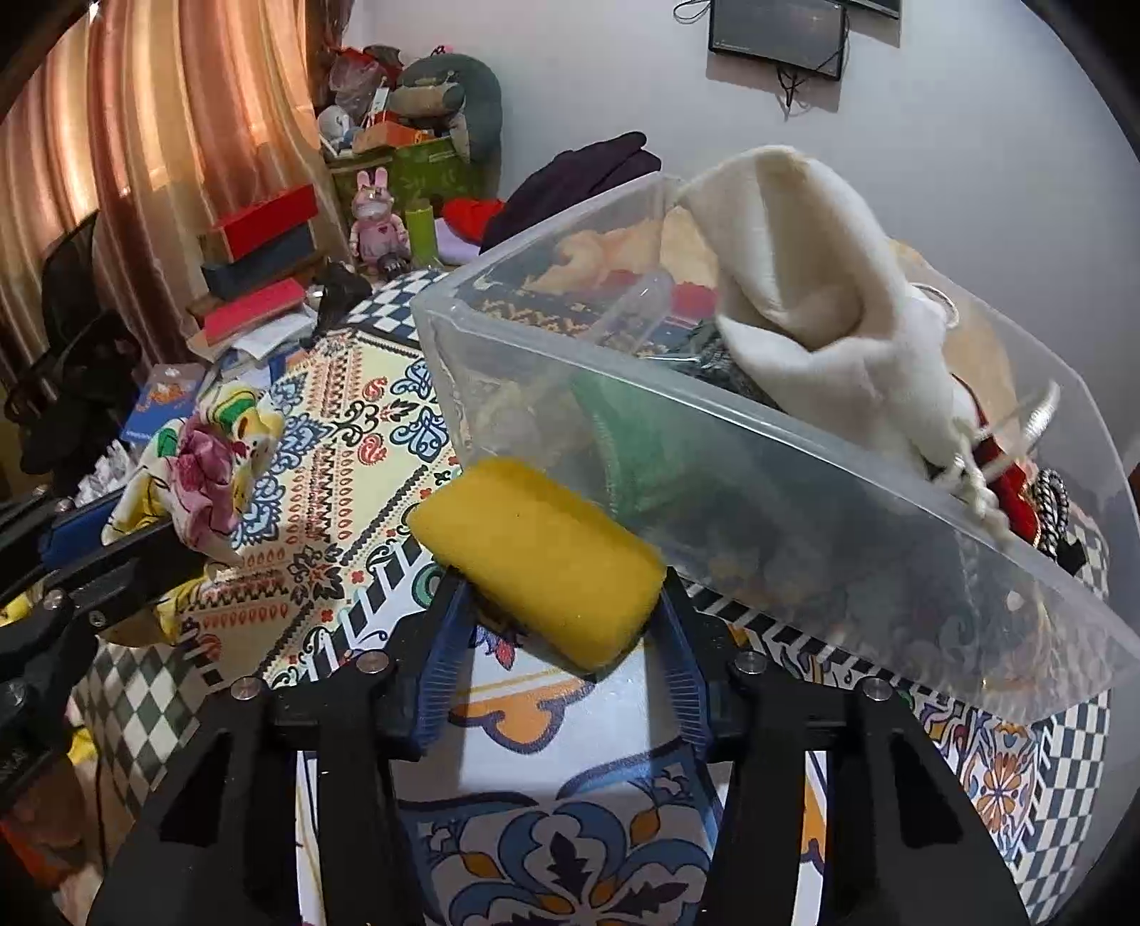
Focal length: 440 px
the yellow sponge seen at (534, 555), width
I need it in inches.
Approximately 1.4 inches.
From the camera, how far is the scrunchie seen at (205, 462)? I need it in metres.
The camera is 0.074 metres from the scrunchie seen at (205, 462).
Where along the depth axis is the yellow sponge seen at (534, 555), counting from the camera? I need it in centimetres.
10.7 centimetres or so.
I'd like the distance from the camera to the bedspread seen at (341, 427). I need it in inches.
It's roughly 7.2 inches from the lens.
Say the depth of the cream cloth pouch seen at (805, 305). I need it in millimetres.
Approximately 85 millimetres.
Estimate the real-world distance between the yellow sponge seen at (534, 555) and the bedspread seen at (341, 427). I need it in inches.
Around 5.0 inches, point to point.
